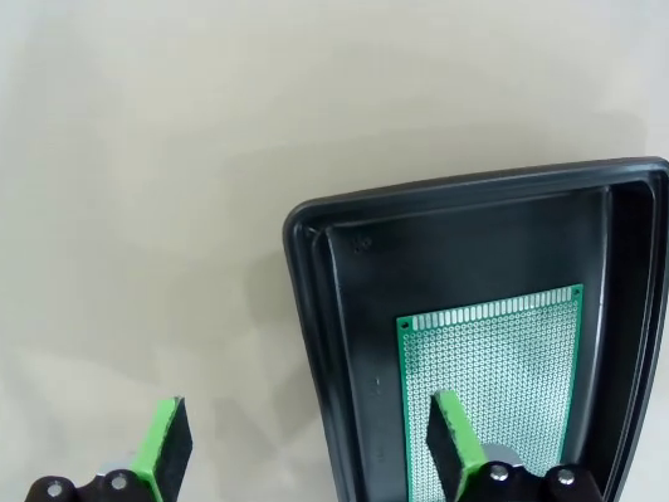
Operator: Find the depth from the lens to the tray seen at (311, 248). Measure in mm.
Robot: 126 mm
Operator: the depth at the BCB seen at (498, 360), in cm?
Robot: 17.3 cm
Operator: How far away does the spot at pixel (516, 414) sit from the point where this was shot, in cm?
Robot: 18.2 cm
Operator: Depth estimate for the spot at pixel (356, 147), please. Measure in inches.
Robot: 5.8 in
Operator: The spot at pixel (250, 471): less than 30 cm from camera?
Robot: yes
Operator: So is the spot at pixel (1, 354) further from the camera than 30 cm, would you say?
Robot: no
